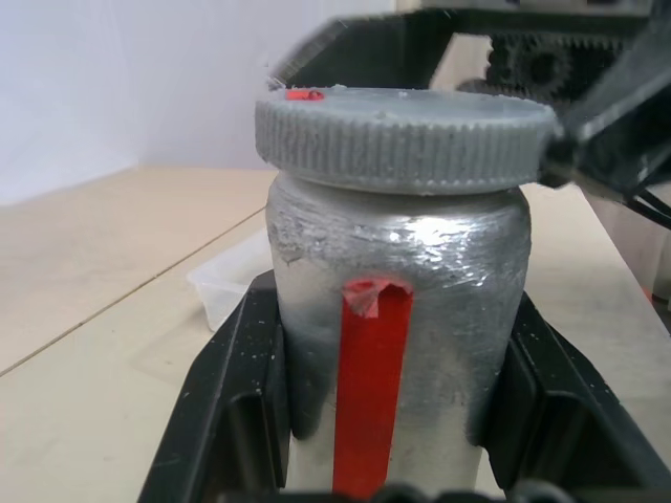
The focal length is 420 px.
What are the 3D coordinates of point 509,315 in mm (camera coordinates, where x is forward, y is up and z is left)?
(64, -10, -27)

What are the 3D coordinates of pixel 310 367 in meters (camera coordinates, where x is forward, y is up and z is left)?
(0.068, -0.019, 0.004)

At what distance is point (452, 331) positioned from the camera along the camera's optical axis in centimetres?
5.9

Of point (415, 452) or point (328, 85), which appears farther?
point (328, 85)

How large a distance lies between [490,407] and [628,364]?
192 mm

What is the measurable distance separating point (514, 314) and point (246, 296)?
4.7cm

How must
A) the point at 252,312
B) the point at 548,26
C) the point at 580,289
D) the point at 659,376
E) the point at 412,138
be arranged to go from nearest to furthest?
the point at 412,138 → the point at 252,312 → the point at 548,26 → the point at 659,376 → the point at 580,289

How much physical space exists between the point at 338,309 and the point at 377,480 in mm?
33

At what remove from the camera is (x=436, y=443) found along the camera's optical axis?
0.226 ft

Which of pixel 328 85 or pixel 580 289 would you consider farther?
pixel 580 289

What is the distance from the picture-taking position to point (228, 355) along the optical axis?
6.5cm

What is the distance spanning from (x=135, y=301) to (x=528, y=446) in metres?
0.296

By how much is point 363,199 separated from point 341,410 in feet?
0.109

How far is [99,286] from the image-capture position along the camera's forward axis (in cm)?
32.8

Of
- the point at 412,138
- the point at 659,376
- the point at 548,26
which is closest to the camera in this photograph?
the point at 412,138

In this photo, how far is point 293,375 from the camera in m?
0.072

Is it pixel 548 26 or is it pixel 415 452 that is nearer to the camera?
pixel 415 452

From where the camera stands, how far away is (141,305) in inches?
11.63

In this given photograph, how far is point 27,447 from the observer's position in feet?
0.599

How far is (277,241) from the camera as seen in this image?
6.4 centimetres

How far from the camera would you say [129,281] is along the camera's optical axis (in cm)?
33.2

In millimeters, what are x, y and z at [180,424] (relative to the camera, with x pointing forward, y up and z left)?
(57, -24, 22)
